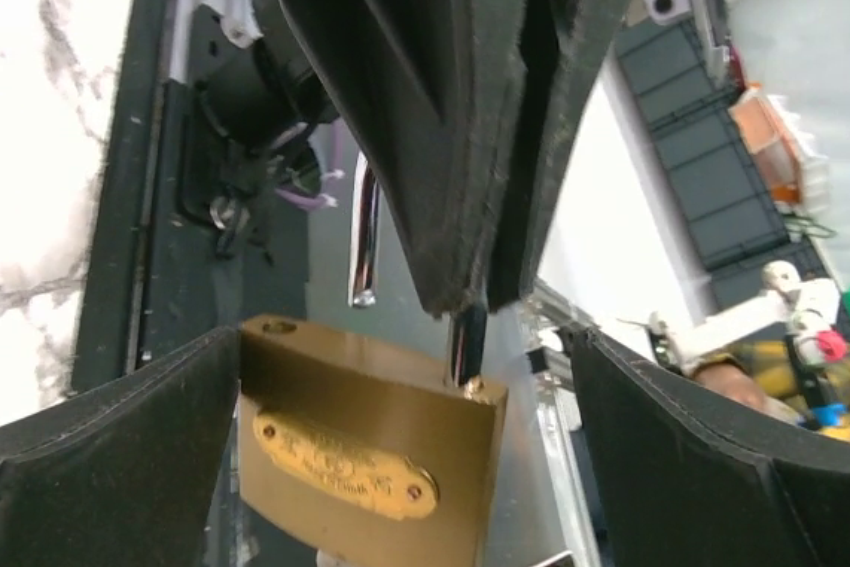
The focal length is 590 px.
> Distance, please: fingertips to the small brass padlock seen at <371, 459>.
1.4 inches.
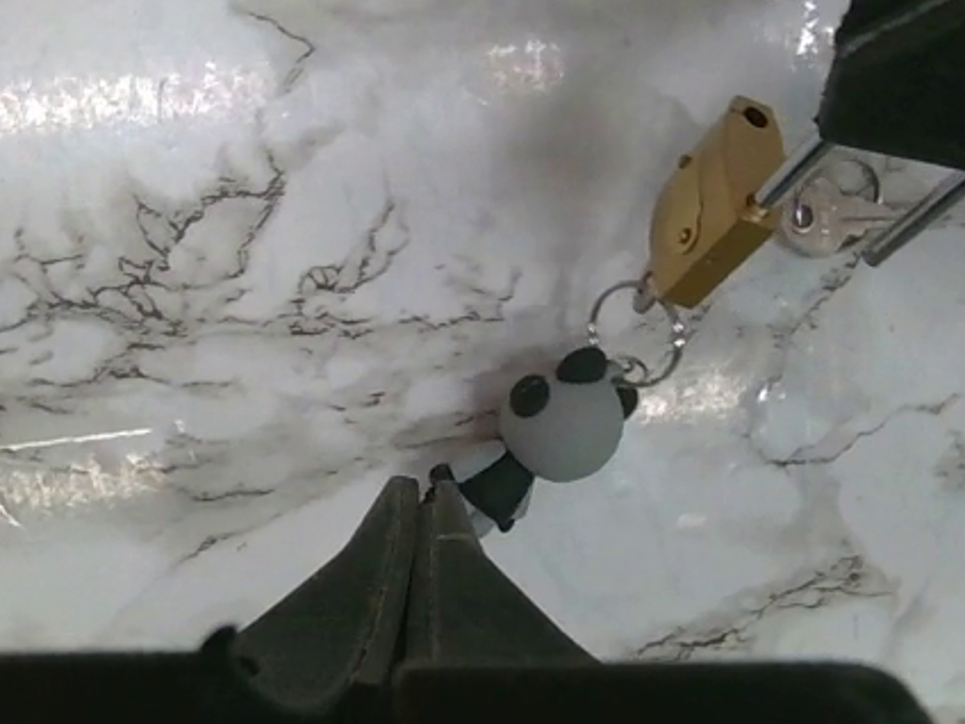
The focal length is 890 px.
> Distance, please: fingertips to the brass padlock seen at <711, 224>.
2.7 inches.
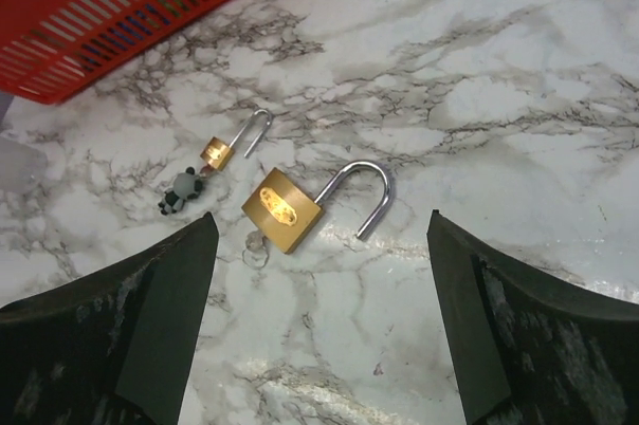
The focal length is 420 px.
> Distance, please: fingertips to the brass padlock seen at <279, 208>.
8.7 inches.
